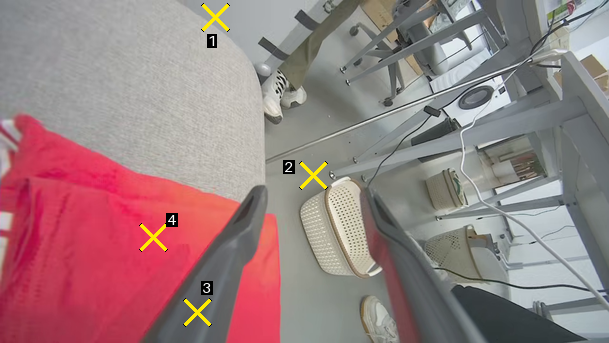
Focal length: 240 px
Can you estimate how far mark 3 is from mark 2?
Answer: 39 inches
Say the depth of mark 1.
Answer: 18 inches
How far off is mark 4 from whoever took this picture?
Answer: 7 inches
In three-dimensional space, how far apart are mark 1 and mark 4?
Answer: 18 inches
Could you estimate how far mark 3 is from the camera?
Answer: 2 inches
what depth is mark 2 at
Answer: 41 inches
